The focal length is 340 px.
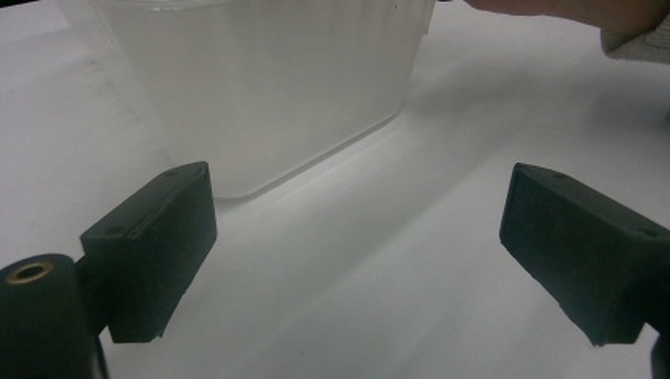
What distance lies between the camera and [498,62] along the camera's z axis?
0.27 m

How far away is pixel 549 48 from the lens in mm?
293

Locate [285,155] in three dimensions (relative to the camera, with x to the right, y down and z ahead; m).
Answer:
(-0.024, -0.017, 0.166)

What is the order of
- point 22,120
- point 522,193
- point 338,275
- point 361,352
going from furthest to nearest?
point 22,120
point 338,275
point 361,352
point 522,193

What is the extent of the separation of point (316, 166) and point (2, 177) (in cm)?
16.1

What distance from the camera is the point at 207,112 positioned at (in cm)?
12.4

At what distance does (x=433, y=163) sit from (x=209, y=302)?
13.0 centimetres

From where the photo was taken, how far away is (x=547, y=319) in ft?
0.42

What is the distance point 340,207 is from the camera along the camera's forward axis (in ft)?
0.54

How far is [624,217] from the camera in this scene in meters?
0.07

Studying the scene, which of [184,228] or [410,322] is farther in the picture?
[410,322]

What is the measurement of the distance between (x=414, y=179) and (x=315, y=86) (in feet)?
0.23

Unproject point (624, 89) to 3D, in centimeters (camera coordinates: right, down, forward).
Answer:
(21.1, -7.3, 24.8)

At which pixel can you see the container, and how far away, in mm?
(277,87), 134 mm

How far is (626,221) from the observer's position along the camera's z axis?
0.218 ft

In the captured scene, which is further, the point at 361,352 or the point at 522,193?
the point at 361,352

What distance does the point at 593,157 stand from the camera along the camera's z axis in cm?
19.4

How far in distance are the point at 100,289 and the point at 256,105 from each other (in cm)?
8.8
